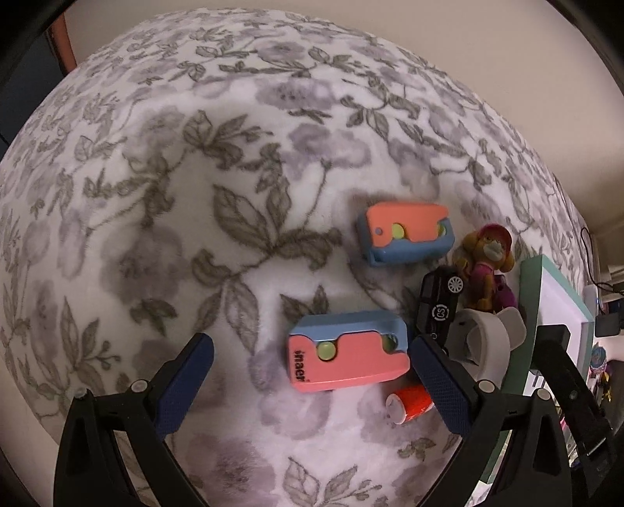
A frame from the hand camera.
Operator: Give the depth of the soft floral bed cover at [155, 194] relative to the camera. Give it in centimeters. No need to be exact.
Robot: Approximately 14cm.
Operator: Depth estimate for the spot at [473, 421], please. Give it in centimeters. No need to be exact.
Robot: Approximately 5cm.
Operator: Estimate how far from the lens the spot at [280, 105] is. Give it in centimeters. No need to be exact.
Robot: Approximately 17cm.
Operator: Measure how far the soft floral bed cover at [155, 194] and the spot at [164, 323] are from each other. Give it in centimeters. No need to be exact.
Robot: Approximately 9cm.
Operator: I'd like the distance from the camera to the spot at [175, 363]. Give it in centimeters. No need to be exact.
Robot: Approximately 8cm.
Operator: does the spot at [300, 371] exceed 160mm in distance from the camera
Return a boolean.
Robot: False
